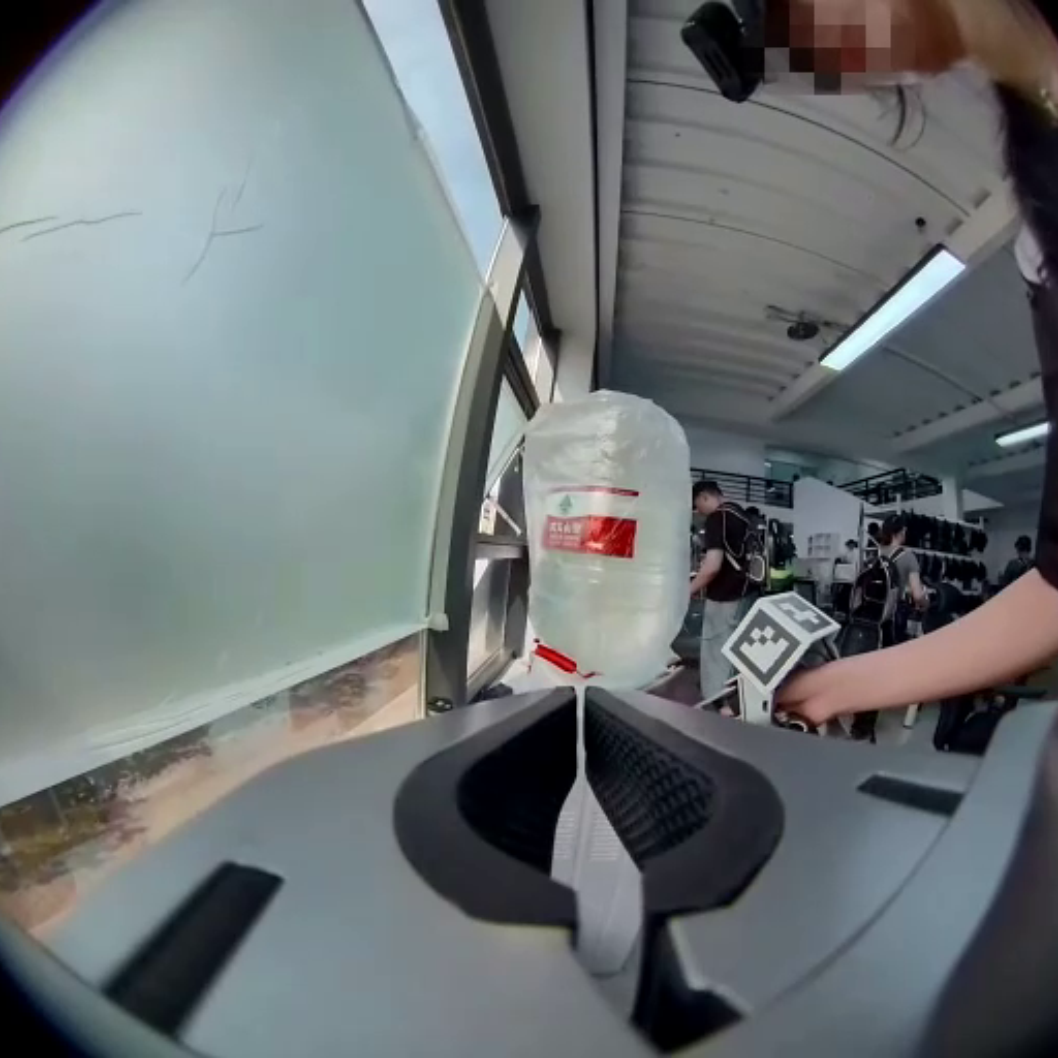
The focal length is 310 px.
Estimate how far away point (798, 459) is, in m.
3.910
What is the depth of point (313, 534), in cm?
48.5
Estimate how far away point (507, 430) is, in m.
1.677
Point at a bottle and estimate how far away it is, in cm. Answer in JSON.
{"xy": [604, 527], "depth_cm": 44.8}
